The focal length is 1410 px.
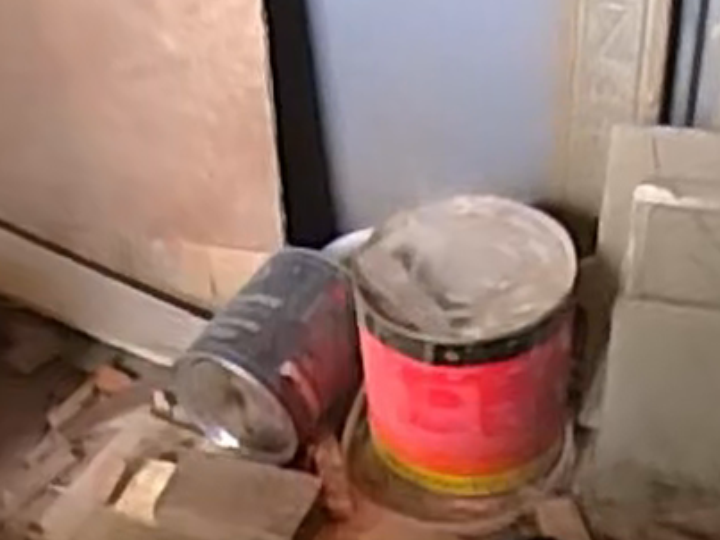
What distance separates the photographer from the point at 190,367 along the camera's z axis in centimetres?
104.2

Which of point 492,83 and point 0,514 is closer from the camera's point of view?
point 0,514

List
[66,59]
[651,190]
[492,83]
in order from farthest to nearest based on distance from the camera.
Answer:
[492,83] > [66,59] > [651,190]

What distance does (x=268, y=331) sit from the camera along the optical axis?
100.4 cm

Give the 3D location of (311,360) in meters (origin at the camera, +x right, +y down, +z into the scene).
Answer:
(-0.035, 0.066, 1.024)

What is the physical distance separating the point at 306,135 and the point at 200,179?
0.320 m

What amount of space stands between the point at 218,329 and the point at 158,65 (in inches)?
8.16

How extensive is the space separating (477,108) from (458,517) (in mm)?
435

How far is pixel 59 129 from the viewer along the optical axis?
43.81 inches

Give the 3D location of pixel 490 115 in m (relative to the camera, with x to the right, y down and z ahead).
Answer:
(0.118, -0.140, 1.283)

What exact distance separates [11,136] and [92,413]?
235 mm

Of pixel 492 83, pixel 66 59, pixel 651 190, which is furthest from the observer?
pixel 492 83

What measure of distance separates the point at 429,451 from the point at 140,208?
315 mm

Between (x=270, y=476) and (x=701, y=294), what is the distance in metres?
0.319

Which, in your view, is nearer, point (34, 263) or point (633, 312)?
point (633, 312)

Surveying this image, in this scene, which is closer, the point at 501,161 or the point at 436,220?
the point at 436,220

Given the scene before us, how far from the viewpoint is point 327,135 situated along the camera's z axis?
4.517 ft

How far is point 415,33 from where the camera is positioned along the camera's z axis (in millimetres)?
1272

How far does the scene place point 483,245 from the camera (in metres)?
0.983

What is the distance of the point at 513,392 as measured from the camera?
95.3 cm

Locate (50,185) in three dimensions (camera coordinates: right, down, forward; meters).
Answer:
(-0.250, -0.069, 1.137)

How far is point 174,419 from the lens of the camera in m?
1.058

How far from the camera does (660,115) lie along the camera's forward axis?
1025 mm
